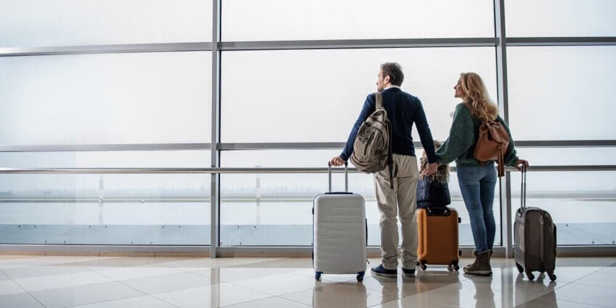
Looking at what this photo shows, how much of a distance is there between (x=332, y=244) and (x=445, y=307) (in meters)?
0.84

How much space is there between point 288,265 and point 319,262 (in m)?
0.64

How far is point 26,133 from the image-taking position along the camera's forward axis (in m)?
4.00

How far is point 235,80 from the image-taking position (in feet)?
12.7

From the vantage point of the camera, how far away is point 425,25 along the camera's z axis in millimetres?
3871

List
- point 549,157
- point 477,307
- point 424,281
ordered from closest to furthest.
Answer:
point 477,307 → point 424,281 → point 549,157

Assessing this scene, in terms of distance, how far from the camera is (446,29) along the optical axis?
152 inches

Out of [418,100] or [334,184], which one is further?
[334,184]

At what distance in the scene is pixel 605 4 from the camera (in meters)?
3.89

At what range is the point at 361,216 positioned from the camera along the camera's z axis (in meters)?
2.66

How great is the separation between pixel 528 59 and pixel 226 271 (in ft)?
11.3

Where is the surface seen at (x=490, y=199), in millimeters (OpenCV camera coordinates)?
(1331, 331, 2859)

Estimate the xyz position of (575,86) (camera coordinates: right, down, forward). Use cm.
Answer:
(263, -66, 384)

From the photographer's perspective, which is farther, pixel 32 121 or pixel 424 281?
pixel 32 121

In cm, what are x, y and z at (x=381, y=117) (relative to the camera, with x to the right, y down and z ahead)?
(50, -25, 267)

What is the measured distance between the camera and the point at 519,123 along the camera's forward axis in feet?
12.3

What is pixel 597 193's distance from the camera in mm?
3732

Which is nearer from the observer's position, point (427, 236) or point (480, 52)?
point (427, 236)

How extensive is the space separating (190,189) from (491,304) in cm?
275

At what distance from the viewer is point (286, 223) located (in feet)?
12.4

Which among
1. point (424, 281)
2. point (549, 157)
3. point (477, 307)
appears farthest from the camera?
point (549, 157)

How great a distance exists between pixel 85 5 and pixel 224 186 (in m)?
2.43

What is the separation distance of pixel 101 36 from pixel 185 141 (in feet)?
4.71
